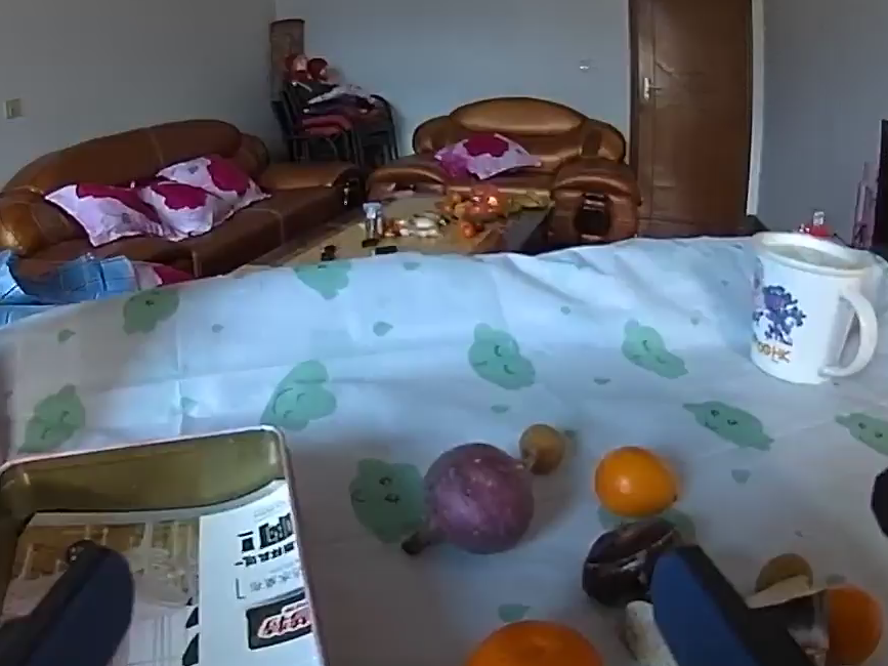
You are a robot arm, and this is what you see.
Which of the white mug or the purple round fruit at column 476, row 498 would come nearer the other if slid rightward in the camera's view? The purple round fruit.
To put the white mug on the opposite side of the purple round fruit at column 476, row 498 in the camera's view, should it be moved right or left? Left.
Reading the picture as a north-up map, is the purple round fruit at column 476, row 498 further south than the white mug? Yes.
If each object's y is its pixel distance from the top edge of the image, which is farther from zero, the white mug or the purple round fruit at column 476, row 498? The purple round fruit.
